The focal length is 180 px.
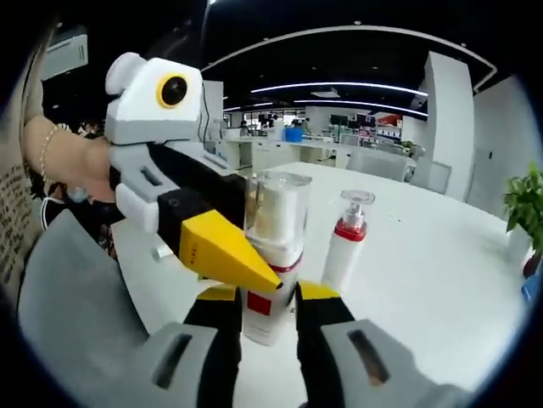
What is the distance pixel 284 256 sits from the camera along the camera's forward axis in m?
0.077

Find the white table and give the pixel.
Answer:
(441, 280)

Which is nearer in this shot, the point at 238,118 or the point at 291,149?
the point at 291,149

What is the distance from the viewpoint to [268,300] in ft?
0.298

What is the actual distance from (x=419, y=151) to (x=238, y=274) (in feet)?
14.447

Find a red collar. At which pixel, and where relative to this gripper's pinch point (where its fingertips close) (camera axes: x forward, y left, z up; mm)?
(350, 230), offset (54, -78, 25)

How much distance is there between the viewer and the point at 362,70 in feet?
9.174

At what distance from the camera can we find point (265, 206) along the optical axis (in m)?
0.073

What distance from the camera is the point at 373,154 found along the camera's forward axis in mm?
1102

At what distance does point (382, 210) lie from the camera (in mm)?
509

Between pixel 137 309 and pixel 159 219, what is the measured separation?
247 mm

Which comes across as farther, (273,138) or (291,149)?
(273,138)

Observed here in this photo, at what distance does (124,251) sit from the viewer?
0.311 m

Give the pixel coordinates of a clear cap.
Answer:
(273, 212)

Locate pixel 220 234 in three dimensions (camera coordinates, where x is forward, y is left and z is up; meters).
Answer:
(0.073, 0.021, -0.013)

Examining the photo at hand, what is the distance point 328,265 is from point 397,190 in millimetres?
734

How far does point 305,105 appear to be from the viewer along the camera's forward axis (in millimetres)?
5309

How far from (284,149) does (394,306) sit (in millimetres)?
2750

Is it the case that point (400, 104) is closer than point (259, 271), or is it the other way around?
point (259, 271)

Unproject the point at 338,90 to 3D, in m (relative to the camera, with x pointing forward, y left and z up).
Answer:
(4.661, -2.218, 3.673)
